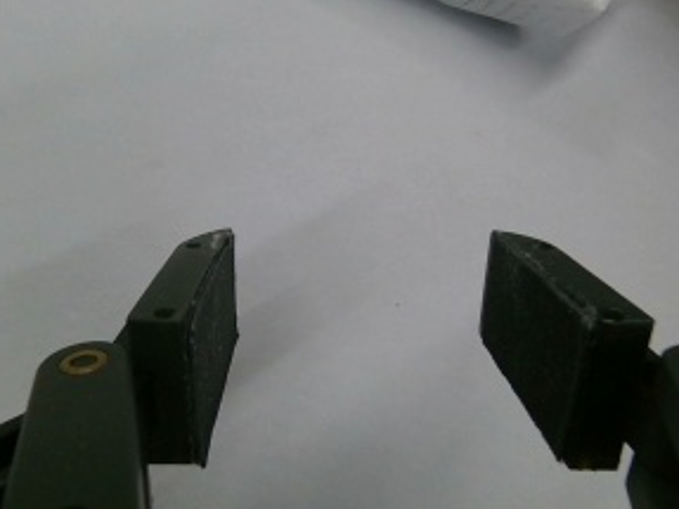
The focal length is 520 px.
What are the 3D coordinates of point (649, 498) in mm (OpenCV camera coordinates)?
(41, 32, 69)

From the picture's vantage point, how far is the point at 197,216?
0.468 feet

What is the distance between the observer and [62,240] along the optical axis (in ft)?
0.42

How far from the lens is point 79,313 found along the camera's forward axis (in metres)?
0.12

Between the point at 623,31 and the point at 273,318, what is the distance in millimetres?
212

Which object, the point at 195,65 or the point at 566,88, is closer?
the point at 195,65

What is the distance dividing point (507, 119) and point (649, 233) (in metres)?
0.07

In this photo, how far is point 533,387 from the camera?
87 mm

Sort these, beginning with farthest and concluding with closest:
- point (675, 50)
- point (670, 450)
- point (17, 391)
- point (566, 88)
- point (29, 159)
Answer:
1. point (675, 50)
2. point (566, 88)
3. point (29, 159)
4. point (17, 391)
5. point (670, 450)

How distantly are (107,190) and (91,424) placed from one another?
9.7cm

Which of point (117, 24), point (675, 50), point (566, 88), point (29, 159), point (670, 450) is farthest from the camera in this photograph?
point (675, 50)

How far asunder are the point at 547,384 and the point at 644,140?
172mm

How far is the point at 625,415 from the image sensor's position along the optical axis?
76mm

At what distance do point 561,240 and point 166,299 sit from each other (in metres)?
0.15

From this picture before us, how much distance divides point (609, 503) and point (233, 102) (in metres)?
0.16

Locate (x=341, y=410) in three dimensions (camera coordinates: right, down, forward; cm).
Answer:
(0.0, 4.1, 13.4)

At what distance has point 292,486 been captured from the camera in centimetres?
12.4

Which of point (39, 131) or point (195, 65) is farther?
point (195, 65)

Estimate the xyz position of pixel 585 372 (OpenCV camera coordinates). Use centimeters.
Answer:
(3.5, 1.7, 7.4)

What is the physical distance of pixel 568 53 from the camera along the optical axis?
22.0 centimetres

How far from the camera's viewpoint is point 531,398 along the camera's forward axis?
0.09m

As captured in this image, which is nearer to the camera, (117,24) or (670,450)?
(670,450)

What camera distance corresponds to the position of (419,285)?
15.5cm
